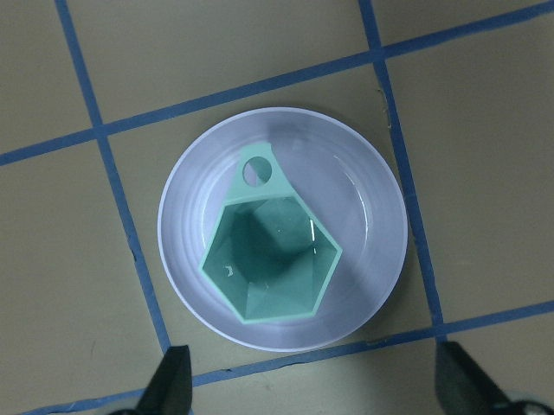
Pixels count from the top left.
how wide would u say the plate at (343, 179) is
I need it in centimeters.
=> about 20.0 cm
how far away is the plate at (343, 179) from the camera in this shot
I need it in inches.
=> about 13.1 in
